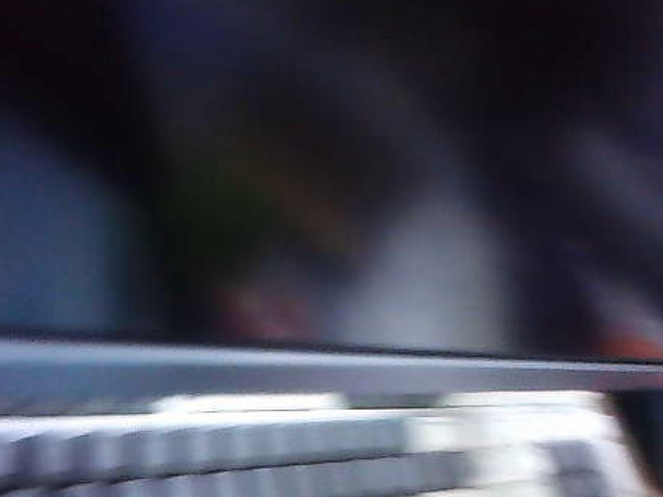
Is the camera more than 90 centimetres away from the point at (488, 401)? Reply YES or NO. -> NO
In three-dimensional space, how far apart are the point at (326, 359) and the point at (395, 470)? Round it. Spell it out. -> twenty-one centimetres
Report the depth value at the point at (395, 470). Round it. Spell it out. -> thirty-three centimetres
Which lies at the greater depth: the point at (526, 457) or the point at (326, 359)? -> the point at (526, 457)
What's the as-the-crow-flies distance from the point at (312, 377) to the point at (526, 457)? Round it. Spell it out. -> thirty centimetres
Please tell me the depth of the point at (312, 377) as seen from the camera. Round it. Spell it out. -> fifteen centimetres
quick check: the point at (311, 488) or the point at (449, 469) closer to cam? -> the point at (311, 488)
